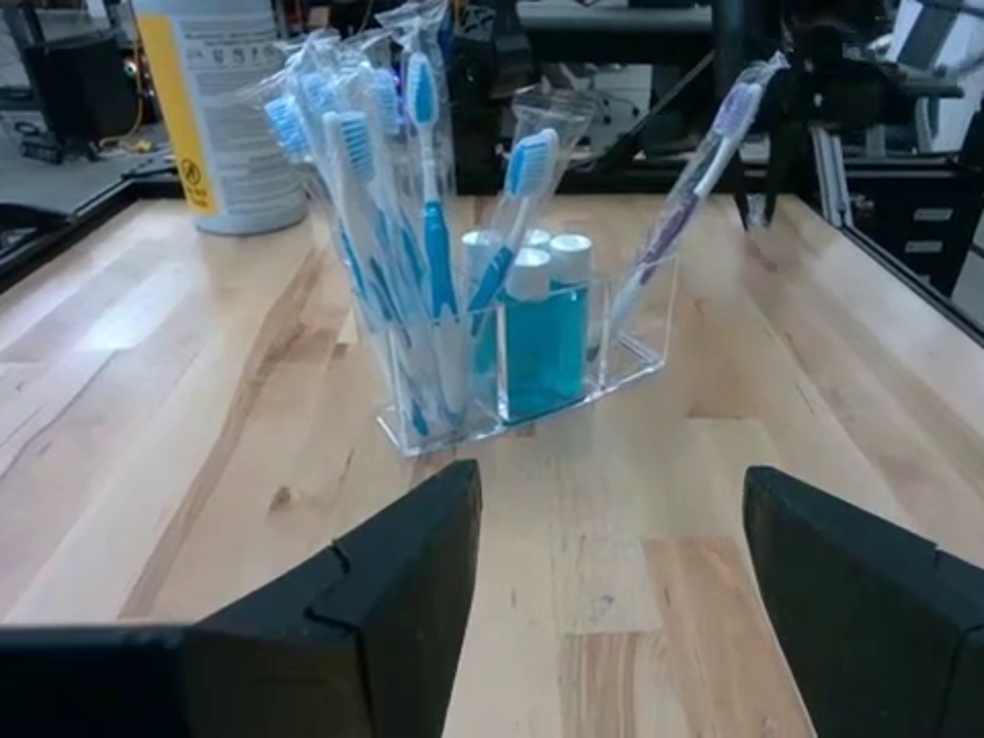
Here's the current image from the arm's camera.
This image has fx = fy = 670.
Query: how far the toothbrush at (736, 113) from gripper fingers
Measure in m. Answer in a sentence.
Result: I estimate 0.362 meters.
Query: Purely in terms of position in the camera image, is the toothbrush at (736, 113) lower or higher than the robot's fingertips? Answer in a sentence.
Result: The toothbrush at (736, 113) is higher in the camera image.
